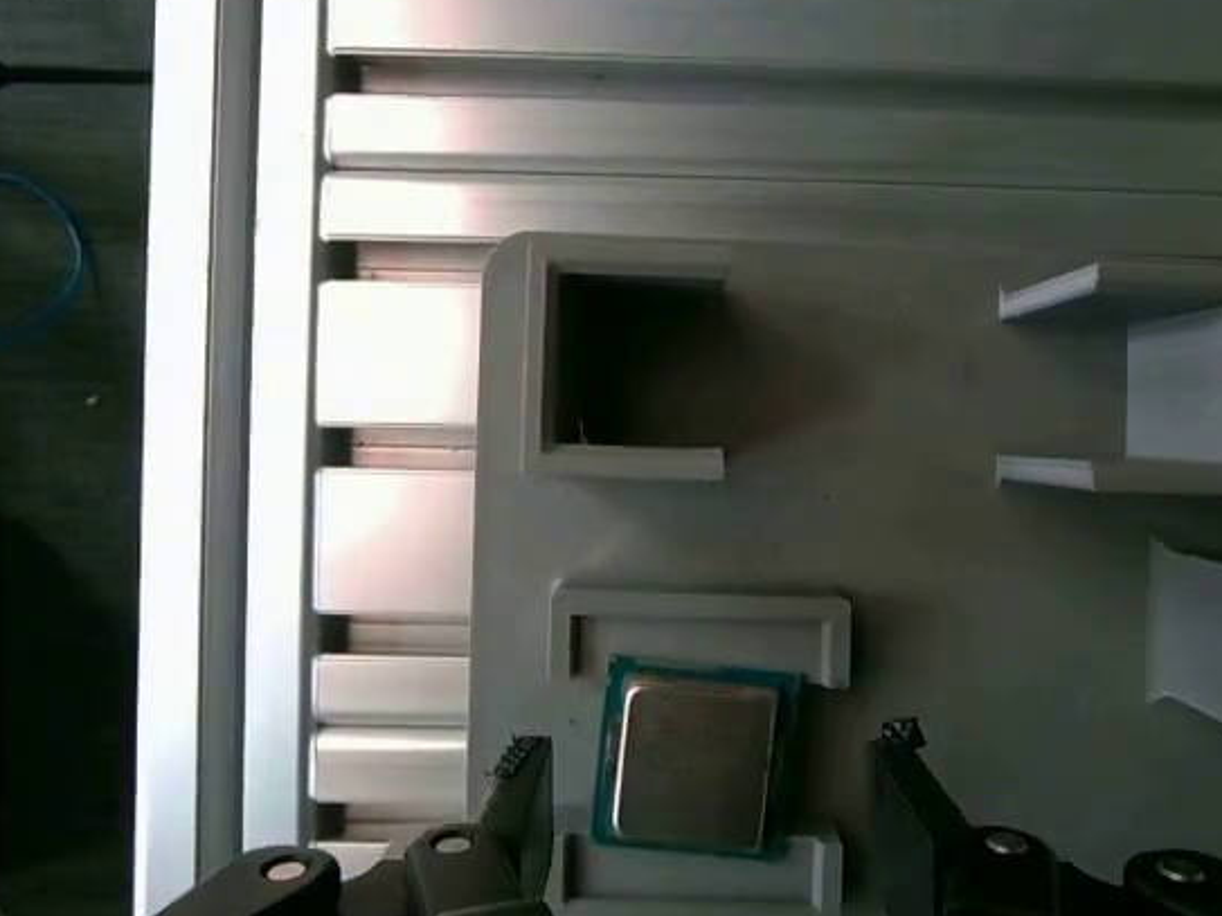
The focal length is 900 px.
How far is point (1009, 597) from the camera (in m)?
0.186
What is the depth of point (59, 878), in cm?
102.7
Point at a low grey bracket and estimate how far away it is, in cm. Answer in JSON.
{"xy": [1202, 329], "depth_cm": 16.1}
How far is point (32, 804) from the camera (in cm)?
102.4
